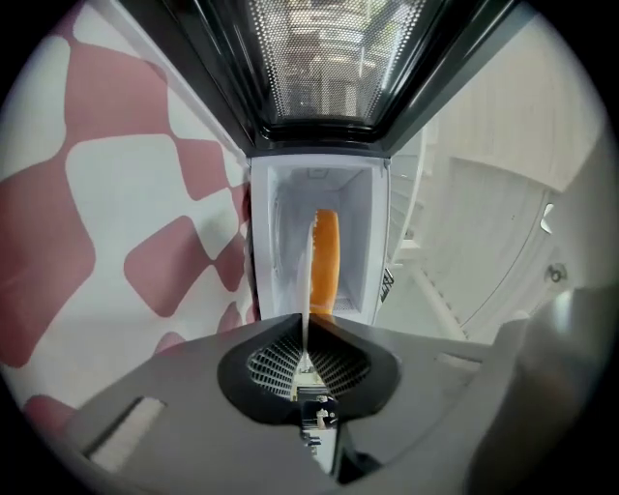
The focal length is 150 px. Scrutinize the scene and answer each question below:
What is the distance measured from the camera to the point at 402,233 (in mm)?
1354

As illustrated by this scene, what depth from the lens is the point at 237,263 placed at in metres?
0.214

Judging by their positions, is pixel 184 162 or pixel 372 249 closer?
pixel 184 162

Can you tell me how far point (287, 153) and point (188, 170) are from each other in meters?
0.142

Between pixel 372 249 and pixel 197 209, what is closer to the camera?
pixel 197 209

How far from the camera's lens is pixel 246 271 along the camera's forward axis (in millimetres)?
242

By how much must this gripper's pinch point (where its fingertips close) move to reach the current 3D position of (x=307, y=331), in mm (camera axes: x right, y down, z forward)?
(-9, 11, -11)

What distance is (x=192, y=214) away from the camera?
0.396 feet

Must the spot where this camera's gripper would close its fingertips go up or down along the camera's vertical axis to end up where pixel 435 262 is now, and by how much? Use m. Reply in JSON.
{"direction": "down", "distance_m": 0.228}

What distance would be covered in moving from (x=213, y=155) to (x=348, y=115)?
16.6 cm

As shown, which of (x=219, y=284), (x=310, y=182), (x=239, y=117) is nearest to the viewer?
(x=239, y=117)

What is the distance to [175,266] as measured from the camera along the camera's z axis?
0.327ft

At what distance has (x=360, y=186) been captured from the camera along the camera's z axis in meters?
0.270

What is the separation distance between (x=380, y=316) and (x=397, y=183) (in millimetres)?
3109

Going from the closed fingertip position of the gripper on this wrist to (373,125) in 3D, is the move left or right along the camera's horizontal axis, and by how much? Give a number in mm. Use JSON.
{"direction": "right", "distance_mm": 74}

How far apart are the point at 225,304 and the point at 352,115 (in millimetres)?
286

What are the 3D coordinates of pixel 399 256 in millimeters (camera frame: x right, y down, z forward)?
(1416, 181, 2030)

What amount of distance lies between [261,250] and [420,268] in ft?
9.547

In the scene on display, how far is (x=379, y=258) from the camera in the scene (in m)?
0.246

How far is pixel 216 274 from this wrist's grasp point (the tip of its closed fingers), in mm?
132

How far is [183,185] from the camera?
10.4 centimetres

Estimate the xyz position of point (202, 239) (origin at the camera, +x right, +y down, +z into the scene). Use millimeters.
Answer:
(-113, -6, 137)

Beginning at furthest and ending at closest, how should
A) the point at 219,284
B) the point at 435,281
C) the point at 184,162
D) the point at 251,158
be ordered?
the point at 435,281 → the point at 251,158 → the point at 219,284 → the point at 184,162

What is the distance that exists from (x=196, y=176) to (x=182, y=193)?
0.095ft

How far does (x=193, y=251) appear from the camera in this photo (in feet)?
0.408

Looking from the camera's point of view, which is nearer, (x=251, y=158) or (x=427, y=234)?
(x=251, y=158)

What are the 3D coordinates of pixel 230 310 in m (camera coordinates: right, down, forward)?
(-0.111, 0.095, 0.185)
